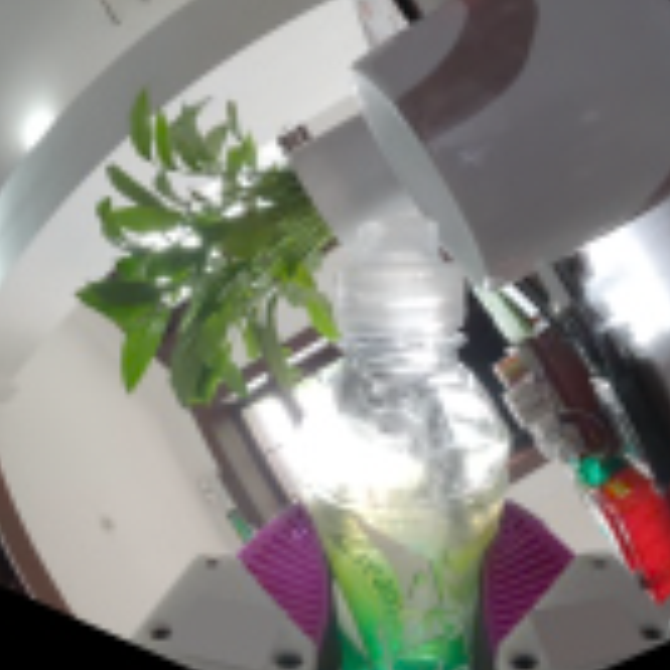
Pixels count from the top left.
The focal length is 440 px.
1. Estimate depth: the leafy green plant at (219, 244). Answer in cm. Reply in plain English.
Roughly 57.3 centimeters.
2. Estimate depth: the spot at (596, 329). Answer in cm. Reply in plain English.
Roughly 31.4 centimeters.
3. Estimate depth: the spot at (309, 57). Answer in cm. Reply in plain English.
Roughly 109.7 centimeters.
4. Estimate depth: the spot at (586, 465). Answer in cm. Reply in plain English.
Roughly 41.3 centimeters.
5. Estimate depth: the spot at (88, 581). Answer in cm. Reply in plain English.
Roughly 206.3 centimeters.
